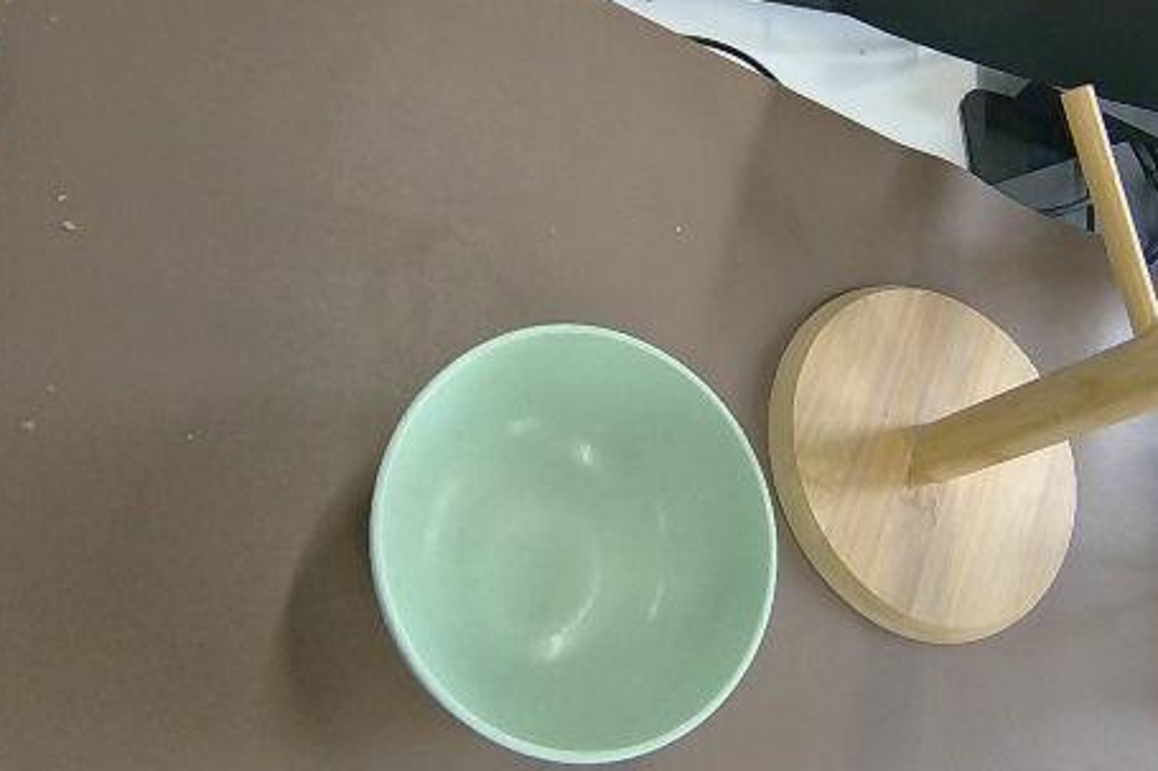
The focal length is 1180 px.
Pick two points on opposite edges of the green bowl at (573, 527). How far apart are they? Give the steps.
Actual size ≈ 13.2 cm
Edge pixels: (421, 392), (725, 696)
Size in pixels = √((725 − 421)² + (696 − 392)²) = 430 px
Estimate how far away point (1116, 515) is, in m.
0.533
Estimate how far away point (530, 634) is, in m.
0.390
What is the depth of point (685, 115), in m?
0.514
